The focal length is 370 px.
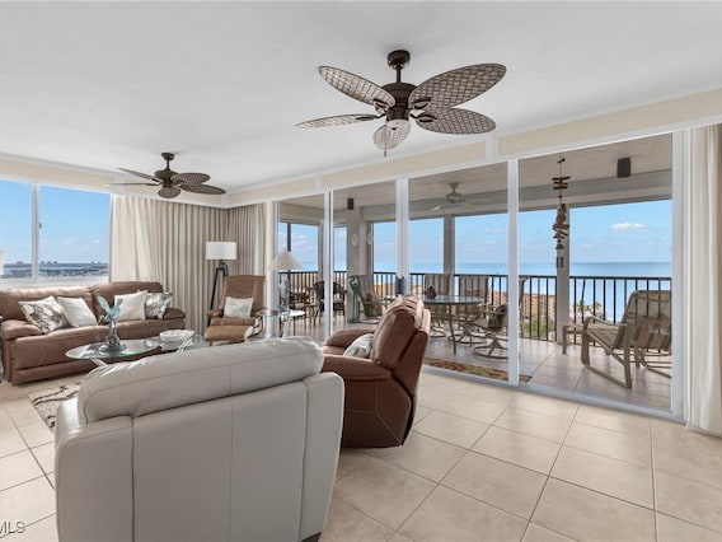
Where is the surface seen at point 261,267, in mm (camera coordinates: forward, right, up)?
(6125, -1689, 51)

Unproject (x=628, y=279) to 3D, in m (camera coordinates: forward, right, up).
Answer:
(4.91, 3.41, -0.11)

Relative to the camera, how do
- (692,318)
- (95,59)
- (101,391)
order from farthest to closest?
1. (692,318)
2. (95,59)
3. (101,391)

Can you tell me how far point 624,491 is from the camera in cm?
206

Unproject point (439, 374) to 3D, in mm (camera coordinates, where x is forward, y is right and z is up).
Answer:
(4122, 850, -1144)

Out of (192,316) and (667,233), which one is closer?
(667,233)

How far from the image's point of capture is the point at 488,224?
4.04 meters

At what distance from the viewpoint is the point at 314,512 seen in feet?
4.97

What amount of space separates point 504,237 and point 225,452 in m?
3.40

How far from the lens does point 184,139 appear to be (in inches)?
143

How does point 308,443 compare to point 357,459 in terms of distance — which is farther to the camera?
point 357,459

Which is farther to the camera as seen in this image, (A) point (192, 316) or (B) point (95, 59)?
(A) point (192, 316)

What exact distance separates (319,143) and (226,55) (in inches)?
69.8

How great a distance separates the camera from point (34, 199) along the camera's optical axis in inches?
173

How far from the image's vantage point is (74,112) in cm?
293

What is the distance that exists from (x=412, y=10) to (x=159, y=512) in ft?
7.56

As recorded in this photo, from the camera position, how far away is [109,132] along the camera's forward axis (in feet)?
11.2

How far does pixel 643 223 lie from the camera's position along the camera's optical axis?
3522 mm

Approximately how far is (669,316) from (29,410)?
5.40 meters

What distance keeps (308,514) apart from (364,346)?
116cm

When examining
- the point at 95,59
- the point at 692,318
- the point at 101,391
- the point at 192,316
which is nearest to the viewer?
the point at 101,391

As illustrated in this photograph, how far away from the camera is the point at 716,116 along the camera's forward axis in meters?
2.73

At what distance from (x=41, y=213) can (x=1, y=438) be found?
125 inches
